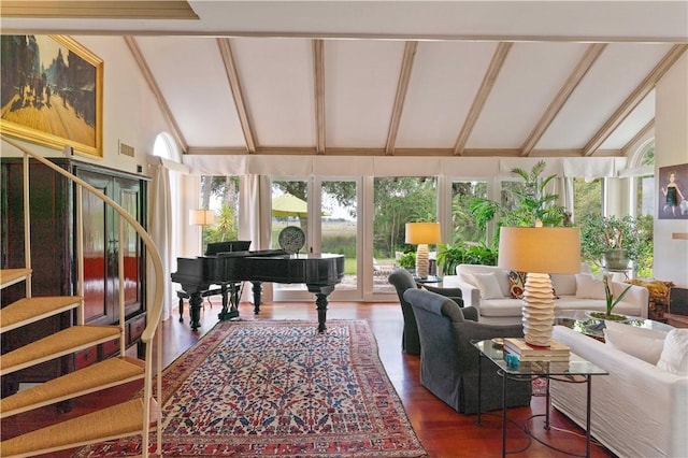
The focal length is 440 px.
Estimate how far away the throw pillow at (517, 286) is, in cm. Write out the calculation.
Endpoints: (516, 272), (517, 298)
True size ~ 33.8 cm
Apparent size = sqrt((517 - 516)**2 + (298 - 272)**2) = 26 px
Depth = focal length * true size / apparent size = 440 * 33.8 / 26 = 572.0 cm
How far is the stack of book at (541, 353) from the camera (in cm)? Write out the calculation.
Endpoints: (504, 349), (570, 352)
True size ~ 40.1 cm
Apparent size = sqrt((570 - 504)**2 + (352 - 349)**2) = 66 px
Depth = focal length * true size / apparent size = 440 * 40.1 / 66 = 267.3 cm
